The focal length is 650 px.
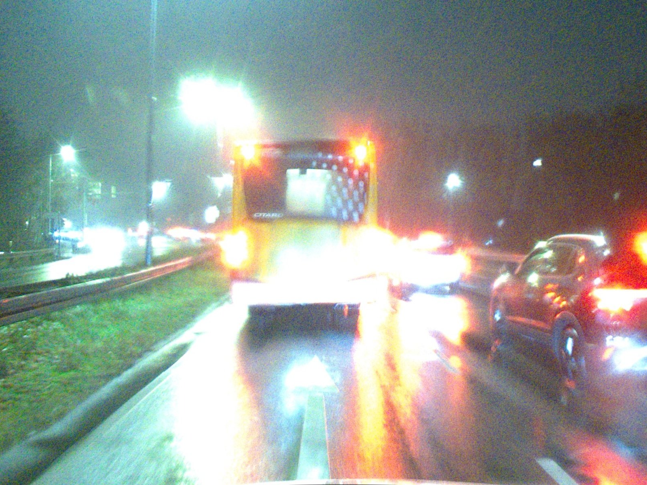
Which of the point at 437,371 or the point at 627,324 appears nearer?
the point at 627,324

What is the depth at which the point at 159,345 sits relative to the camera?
9.30 m

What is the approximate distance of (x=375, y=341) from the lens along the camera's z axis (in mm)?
9905

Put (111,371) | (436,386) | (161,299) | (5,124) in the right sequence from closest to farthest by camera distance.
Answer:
(436,386) → (111,371) → (161,299) → (5,124)

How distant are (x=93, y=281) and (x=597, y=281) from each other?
324 inches

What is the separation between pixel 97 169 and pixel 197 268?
59073 mm

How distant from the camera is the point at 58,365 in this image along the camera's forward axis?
7507mm

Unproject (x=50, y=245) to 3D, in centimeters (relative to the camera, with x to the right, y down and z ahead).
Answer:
(-1933, 18, 4673)

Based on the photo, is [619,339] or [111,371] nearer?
[619,339]

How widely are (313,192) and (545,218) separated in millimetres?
27298

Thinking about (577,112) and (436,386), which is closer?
(436,386)

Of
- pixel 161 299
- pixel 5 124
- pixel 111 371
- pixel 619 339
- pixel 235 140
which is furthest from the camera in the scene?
pixel 5 124

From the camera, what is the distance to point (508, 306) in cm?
929

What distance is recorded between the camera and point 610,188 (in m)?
28.9

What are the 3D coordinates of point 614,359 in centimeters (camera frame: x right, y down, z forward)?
(268, 103, 595)

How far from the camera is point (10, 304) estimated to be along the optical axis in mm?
7399

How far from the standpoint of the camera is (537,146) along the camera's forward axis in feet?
158

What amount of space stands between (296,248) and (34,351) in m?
4.32

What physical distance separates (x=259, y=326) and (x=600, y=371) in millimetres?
6163

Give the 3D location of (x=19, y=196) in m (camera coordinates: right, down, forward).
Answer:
(-20.47, -2.95, 44.52)

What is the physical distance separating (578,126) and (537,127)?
3.18 m

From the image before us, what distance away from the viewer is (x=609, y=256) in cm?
624

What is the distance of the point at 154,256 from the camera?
18.3 m
